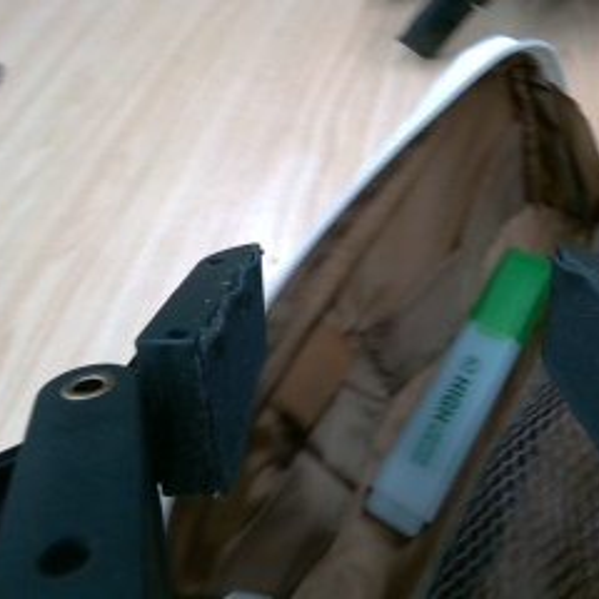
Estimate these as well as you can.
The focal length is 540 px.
How much does the highlighter measure along its longest side? In meters, please. Round it. 0.12m
Can you estimate how wide the highlighter actually is? In meters, please. Round it. 0.02m
What's the range from the camera to the highlighter? In meters, please. Round it. 0.20m
